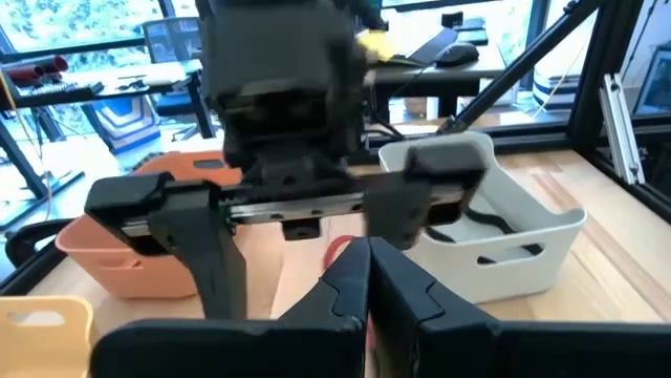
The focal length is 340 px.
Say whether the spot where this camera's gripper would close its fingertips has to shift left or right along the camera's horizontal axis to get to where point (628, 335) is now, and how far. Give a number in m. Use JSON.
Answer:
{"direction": "right", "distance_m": 0.020}

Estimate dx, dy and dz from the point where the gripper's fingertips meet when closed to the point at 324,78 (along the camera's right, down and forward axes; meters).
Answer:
(-0.015, -0.058, 0.008)

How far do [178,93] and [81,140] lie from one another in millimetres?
1587

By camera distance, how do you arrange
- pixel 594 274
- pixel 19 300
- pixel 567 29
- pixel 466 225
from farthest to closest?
pixel 567 29
pixel 466 225
pixel 594 274
pixel 19 300

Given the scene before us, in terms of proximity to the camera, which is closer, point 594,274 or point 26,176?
point 594,274

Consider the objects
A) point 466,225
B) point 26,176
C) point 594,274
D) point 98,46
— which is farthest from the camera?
point 98,46

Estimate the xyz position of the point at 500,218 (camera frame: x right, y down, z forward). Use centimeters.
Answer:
(17.9, 2.9, 37.3)

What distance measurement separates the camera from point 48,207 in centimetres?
231.9

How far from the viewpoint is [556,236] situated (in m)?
0.266

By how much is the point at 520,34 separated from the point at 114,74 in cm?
303.2

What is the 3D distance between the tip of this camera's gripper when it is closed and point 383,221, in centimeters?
3.9

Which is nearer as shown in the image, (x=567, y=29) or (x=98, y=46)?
(x=567, y=29)

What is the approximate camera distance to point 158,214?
0.141 metres

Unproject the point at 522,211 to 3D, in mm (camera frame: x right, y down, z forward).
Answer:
(188, 20, 346)

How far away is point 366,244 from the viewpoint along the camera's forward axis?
9.7 centimetres

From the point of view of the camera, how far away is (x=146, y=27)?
8.905 feet

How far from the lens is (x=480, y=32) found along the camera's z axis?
0.971m

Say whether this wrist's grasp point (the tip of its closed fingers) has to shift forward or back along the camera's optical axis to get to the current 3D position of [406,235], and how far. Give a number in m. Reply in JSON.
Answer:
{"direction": "forward", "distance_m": 0.040}

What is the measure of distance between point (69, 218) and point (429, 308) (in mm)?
538

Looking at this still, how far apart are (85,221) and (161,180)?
10.84 inches

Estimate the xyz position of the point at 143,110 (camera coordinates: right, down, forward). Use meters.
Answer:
(-1.761, -0.734, 3.037)

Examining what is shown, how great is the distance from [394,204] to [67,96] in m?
2.162

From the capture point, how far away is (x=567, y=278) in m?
0.312

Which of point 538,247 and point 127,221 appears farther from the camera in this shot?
point 538,247

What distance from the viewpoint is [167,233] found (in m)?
0.143

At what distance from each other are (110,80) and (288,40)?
7.327ft

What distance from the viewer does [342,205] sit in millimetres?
166
